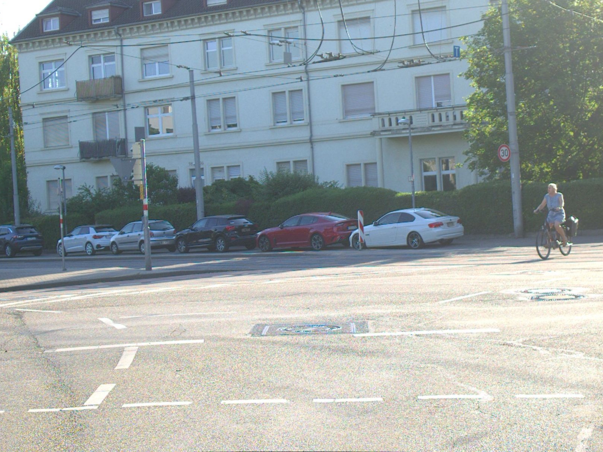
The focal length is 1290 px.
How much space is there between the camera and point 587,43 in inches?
1896

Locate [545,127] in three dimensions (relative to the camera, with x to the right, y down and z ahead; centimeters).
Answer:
(907, -365, 4814)

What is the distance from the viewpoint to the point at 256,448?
7809 mm

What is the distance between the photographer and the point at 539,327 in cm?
1368

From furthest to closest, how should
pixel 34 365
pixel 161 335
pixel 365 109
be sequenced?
pixel 365 109
pixel 161 335
pixel 34 365

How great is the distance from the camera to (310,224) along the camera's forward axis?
49.7m

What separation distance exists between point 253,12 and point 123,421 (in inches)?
2605

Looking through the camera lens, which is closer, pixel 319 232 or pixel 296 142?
pixel 319 232

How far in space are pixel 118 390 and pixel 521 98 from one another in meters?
36.2

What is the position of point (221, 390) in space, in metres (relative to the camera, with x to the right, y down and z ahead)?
(-0.62, 1.27, 10.05)

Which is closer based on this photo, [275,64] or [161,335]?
[161,335]

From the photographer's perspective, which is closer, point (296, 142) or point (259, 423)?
point (259, 423)

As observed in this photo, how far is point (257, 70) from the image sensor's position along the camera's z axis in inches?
2901

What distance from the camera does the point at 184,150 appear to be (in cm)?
7637

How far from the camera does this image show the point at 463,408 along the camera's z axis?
905cm

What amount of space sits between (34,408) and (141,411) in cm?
105

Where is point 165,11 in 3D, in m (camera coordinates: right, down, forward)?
(-8.12, -12.73, 77.04)

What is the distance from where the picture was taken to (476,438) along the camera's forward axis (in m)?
7.97

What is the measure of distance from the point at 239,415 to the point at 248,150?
2580 inches

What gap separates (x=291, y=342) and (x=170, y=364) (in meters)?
1.66

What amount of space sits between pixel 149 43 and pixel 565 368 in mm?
68479

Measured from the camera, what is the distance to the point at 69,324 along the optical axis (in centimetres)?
1584

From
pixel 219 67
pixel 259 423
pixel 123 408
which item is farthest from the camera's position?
pixel 219 67
